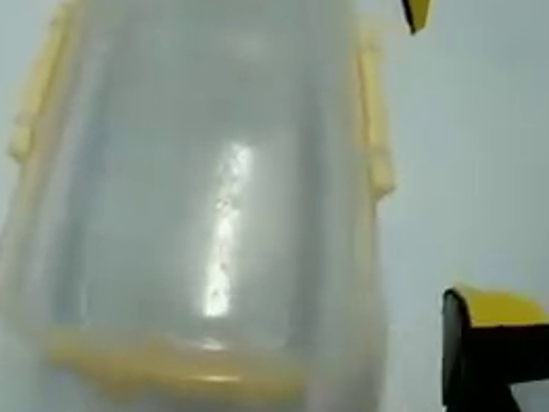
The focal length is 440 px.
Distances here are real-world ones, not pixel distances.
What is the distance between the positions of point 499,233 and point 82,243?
20.5cm

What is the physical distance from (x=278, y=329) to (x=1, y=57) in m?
0.20

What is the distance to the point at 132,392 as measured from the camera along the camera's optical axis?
0.552 ft

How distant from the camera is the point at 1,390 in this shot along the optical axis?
6.17 inches

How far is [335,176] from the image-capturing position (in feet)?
0.69

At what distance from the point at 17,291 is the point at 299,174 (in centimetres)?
14.0

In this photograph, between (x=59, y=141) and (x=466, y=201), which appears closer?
(x=59, y=141)

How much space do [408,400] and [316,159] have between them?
4.86 inches

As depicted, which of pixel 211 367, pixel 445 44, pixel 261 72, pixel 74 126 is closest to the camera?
pixel 211 367

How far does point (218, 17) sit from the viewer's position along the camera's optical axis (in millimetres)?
231

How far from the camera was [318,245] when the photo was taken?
0.20 m

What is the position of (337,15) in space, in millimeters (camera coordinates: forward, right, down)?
(244, 40, -109)

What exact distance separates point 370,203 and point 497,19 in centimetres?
17.7

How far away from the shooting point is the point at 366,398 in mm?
182

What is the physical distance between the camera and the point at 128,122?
0.20 meters

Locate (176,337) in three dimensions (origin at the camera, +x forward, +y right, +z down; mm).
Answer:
(178, -38, 56)

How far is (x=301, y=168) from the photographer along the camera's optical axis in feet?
0.69

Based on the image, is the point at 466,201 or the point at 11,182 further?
the point at 466,201

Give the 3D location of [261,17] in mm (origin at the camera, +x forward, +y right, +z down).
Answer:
(235, -5, -105)

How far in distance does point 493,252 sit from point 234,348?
0.14m

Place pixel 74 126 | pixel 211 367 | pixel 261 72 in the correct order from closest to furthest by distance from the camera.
pixel 211 367 → pixel 74 126 → pixel 261 72

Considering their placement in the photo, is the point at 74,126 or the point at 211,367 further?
the point at 74,126

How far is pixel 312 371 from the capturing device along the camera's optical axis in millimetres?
182
